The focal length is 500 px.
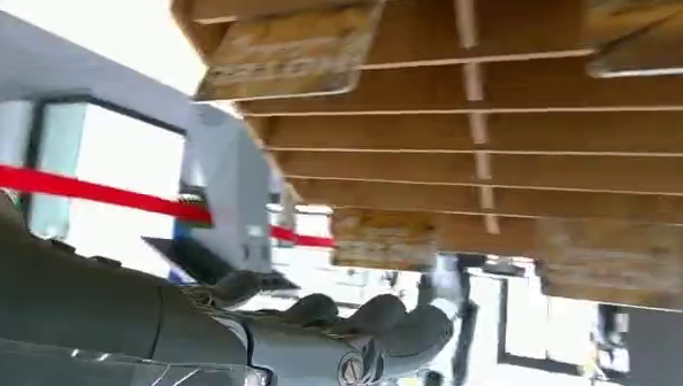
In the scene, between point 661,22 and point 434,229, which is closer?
point 661,22

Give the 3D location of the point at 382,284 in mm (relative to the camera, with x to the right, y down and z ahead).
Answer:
(541, 1235, 6815)

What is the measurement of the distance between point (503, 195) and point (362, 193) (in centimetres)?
7.1

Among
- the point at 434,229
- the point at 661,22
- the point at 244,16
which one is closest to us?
the point at 661,22

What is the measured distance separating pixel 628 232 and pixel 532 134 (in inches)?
2.69

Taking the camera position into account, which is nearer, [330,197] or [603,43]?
[603,43]

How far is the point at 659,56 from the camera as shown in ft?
0.36

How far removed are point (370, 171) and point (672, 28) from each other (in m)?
0.14

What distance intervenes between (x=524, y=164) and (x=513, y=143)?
0.02 meters

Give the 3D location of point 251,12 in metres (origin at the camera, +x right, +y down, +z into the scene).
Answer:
(-0.031, -0.062, 0.167)

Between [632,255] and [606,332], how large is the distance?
4.19 metres

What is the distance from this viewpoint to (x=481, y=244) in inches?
10.60

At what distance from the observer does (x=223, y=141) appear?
1490 mm

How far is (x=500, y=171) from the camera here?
0.725ft

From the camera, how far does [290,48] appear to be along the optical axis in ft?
0.50

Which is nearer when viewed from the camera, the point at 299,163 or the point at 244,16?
the point at 244,16

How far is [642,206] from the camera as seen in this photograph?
223 millimetres

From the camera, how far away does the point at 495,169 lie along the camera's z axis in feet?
0.73

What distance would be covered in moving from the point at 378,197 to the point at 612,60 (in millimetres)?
160

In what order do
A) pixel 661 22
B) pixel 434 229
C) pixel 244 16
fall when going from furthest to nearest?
pixel 434 229 > pixel 244 16 > pixel 661 22

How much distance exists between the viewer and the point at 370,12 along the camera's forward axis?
0.15 meters

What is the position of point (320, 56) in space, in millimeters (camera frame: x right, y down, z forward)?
(-6, -40, 145)

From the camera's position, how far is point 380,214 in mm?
265
